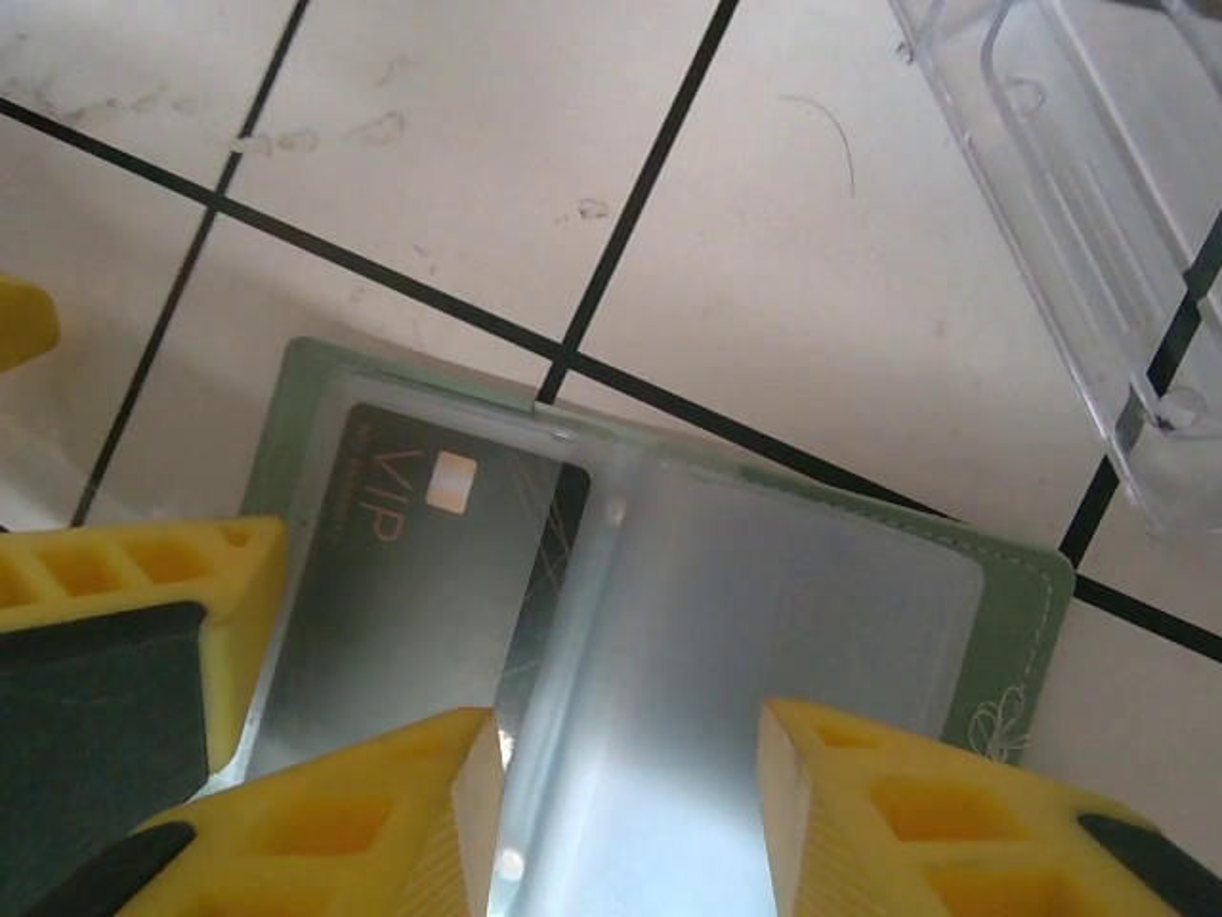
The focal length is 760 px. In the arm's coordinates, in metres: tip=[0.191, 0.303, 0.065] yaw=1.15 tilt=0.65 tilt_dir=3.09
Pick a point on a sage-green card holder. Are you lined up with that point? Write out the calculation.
Sage-green card holder: pixel (1022, 621)
Spot straight below the gripper: (698, 683)
Gap right in the picture ~ 0.056 m
Gap up in the picture ~ 0.011 m
Picture right, in the arm's axes = (cos(yaw), sin(yaw)) = (cos(1.15), sin(1.15)) = (0.408, 0.913)
Picture up, in the arm's axes = (-sin(yaw), cos(yaw)) = (-0.913, 0.408)
Move = gap right * picture right + gap up * picture up = 0.056 * (0.408, 0.913) + 0.011 * (-0.913, 0.408) = (0.013, 0.056) m
New position = tip + move = (0.191, 0.303) + (0.013, 0.056) = (0.204, 0.359) m
Distance to move = sqrt(0.013**2 + 0.056**2) = 0.057 m
Lined up (within 0.02 m)? 0.057 >= 0.02, so no
